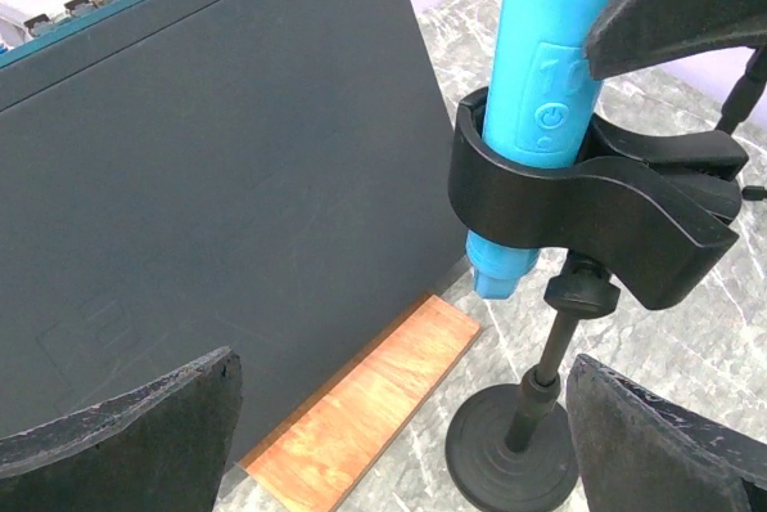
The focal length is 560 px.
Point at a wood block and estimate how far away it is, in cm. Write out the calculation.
Location: (312, 459)
Endpoints: (277, 499), (440, 300)
Apparent size = √((440 - 277)² + (499 - 300)²) = 257 px
Real size ≈ 21.7 cm
Depth = focal length × real size / apparent size = 560 × 21.7 / 257 = 47.3 cm
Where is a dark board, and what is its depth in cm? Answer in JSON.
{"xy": [165, 184], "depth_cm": 33.0}
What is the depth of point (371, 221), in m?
0.440
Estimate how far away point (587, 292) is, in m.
0.219
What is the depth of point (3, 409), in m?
0.307
